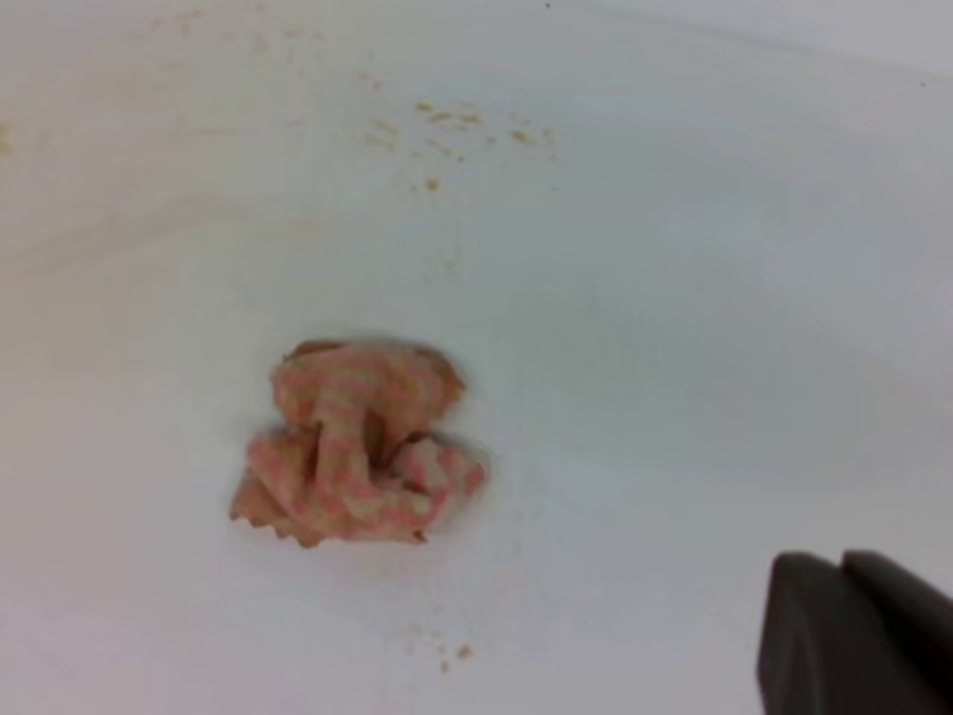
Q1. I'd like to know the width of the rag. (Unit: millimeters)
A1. 85

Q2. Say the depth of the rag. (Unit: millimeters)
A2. 350

